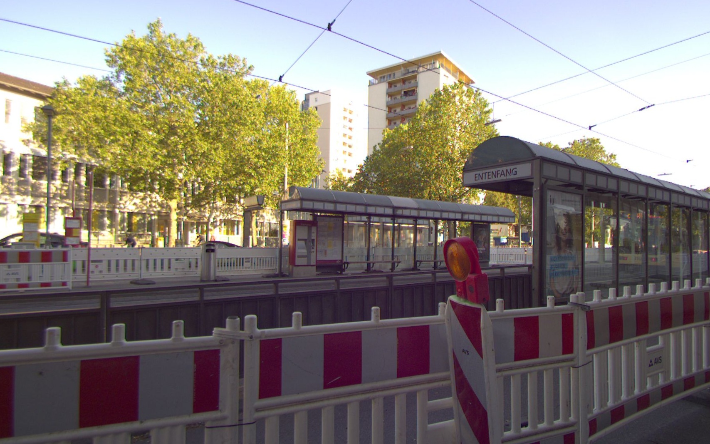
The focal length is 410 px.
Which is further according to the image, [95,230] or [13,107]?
[95,230]

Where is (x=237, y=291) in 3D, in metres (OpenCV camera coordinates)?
(-3.14, 1.80, 11.11)

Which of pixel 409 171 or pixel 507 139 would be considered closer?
pixel 507 139

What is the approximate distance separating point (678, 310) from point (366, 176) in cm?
5047

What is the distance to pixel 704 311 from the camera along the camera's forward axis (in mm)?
3615

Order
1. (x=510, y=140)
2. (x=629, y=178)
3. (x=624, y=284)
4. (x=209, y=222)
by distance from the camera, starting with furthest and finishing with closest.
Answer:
(x=209, y=222), (x=629, y=178), (x=510, y=140), (x=624, y=284)

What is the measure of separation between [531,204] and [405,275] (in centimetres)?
913

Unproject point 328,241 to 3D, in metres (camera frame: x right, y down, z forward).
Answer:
(-1.02, 0.74, 15.91)

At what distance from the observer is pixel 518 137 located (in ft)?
22.6

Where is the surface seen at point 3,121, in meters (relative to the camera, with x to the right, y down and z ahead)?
(-25.95, -7.12, 31.70)

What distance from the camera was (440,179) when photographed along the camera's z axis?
44.6 metres

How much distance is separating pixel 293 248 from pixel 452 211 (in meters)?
7.31

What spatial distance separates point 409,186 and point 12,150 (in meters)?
38.2

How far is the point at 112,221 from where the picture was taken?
38.2 metres

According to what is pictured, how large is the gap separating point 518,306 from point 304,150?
36.2 metres

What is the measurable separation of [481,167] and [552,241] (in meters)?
1.76

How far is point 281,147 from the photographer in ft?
117

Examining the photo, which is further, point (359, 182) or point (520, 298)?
point (359, 182)

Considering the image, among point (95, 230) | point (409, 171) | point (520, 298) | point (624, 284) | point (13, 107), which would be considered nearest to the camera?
point (624, 284)

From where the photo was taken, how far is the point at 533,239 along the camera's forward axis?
6.49 metres

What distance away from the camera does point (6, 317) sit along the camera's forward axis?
747cm

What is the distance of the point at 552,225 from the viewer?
676cm

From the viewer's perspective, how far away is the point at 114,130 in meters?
26.7
